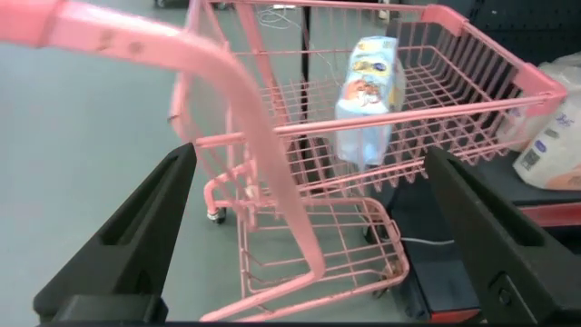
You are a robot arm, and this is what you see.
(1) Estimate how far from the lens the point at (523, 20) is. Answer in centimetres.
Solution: approximately 57.3 cm
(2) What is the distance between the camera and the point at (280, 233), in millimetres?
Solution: approximately 966 mm
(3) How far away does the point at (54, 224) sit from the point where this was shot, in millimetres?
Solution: approximately 1063 mm
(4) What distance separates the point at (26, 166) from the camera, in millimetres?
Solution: approximately 1219 mm
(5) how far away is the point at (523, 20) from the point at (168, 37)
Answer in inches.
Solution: approximately 26.9 in
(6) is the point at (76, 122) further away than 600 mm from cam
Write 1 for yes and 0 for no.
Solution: 1
